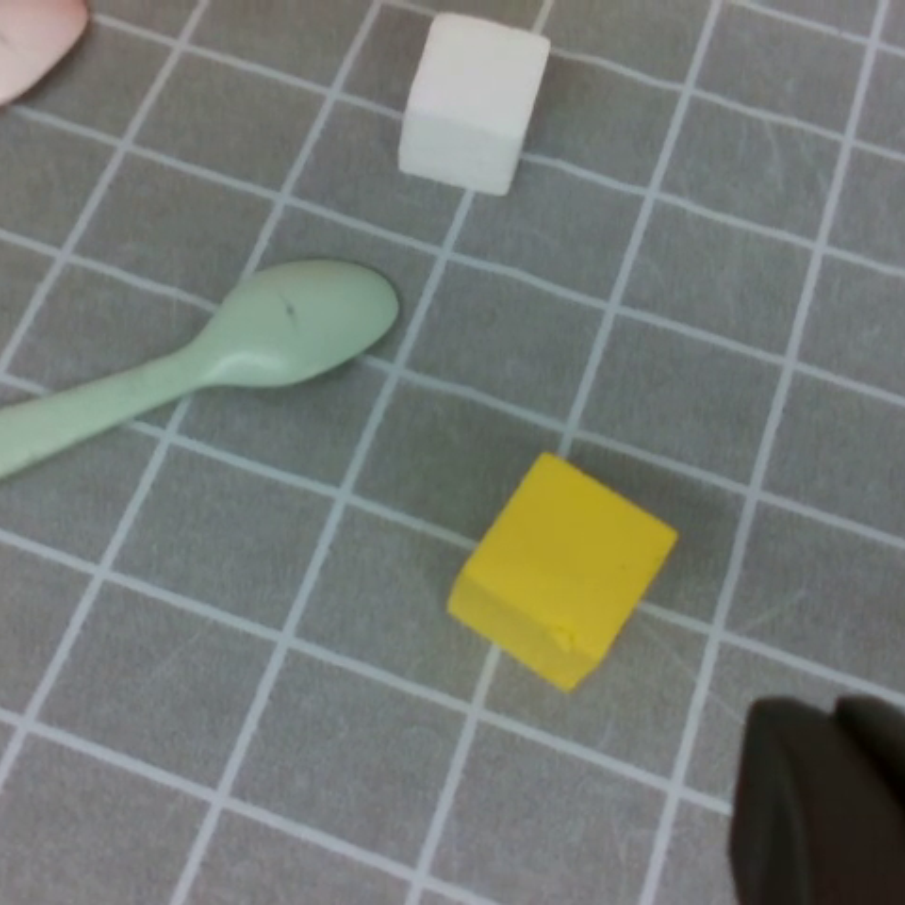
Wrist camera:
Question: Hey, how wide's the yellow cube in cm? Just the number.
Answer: 3.4

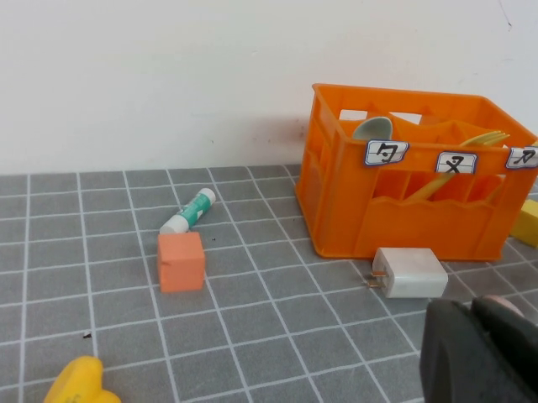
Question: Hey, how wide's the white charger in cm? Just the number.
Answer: 6.7

